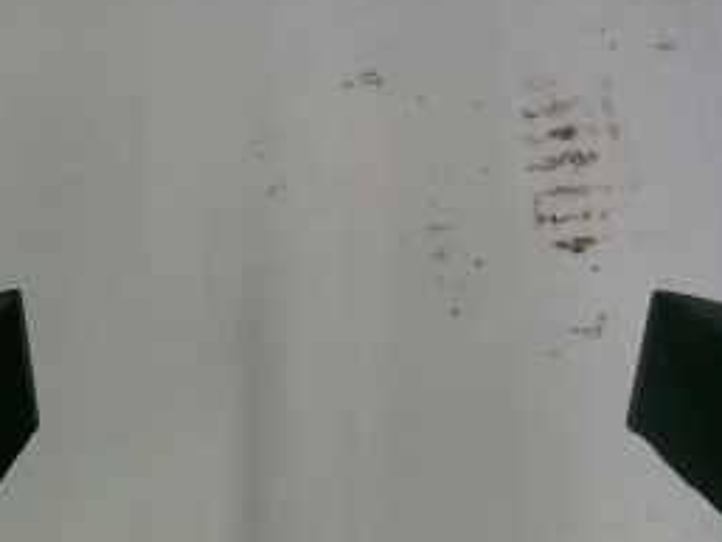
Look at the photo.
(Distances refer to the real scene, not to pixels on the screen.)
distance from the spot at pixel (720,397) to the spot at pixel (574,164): 18 centimeters
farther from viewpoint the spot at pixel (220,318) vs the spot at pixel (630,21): the spot at pixel (630,21)
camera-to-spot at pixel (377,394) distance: 23 centimeters
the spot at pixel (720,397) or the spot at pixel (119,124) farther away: the spot at pixel (119,124)
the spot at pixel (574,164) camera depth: 26 centimeters
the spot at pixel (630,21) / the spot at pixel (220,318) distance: 21 centimeters
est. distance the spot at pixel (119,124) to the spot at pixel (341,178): 9 centimeters
